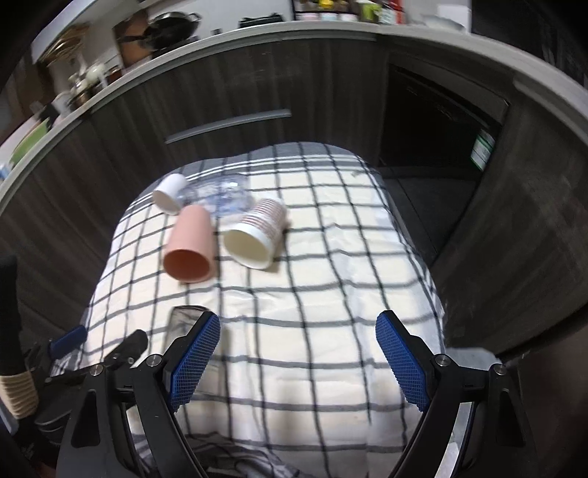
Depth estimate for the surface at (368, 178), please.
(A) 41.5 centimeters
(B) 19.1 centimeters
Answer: A
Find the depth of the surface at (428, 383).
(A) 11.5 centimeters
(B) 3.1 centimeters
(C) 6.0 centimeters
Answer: C
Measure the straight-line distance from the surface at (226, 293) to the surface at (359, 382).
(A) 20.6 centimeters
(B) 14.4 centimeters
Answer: A
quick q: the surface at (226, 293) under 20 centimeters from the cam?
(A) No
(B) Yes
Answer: A
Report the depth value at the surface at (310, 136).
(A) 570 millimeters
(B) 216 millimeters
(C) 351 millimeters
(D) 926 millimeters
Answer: D
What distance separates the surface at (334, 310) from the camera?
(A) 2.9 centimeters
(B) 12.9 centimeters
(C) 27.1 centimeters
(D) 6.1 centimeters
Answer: C
